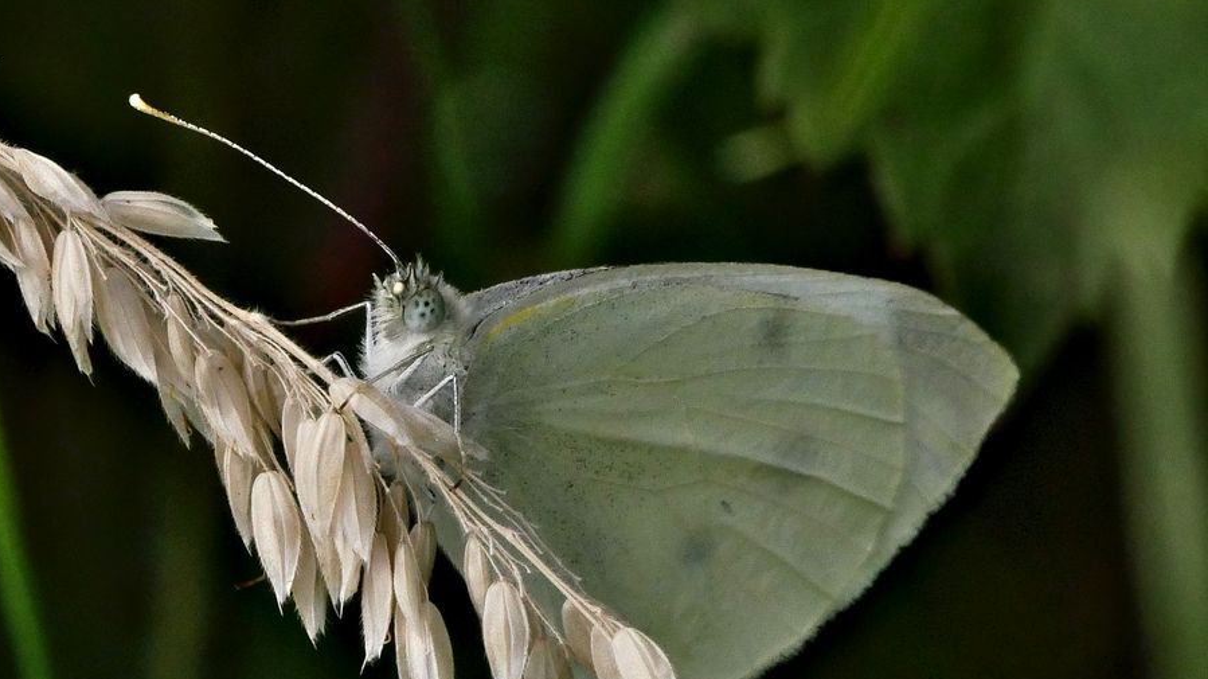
Estimate depth: the cabbage white butterfly at pixel (702, 434).
A. 18.0 centimeters
B. 9.1 centimeters
-> B
